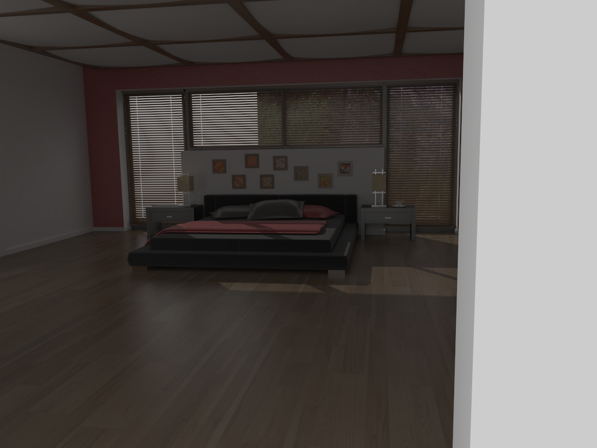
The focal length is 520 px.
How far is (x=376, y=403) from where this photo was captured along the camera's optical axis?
236 cm

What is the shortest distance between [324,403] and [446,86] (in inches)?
228

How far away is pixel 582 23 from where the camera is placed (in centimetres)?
79

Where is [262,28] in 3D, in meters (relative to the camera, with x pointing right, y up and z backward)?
(-0.35, 1.92, -5.08)

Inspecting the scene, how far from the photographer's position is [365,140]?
7318 millimetres

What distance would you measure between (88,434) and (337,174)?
5443 millimetres

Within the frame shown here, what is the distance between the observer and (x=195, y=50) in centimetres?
602

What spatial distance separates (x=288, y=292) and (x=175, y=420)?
2105 millimetres

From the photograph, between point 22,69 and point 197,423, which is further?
point 22,69

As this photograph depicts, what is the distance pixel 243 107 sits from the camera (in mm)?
7579

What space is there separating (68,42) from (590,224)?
575 cm

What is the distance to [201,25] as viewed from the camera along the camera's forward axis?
481cm

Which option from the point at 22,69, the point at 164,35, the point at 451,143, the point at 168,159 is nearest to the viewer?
the point at 164,35

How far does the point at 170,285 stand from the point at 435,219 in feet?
13.7

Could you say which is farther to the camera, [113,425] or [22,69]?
[22,69]

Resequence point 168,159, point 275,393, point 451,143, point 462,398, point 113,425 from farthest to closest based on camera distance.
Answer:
point 168,159, point 451,143, point 275,393, point 113,425, point 462,398

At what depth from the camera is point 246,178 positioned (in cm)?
737

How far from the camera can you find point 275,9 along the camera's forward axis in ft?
14.4

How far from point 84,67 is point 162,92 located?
46.6 inches

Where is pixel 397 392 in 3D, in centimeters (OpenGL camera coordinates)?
(47, -81, -247)

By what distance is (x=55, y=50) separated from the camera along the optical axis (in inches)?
239

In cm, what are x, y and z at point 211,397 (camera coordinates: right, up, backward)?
(-41, -82, -245)

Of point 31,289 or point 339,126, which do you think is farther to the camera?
point 339,126
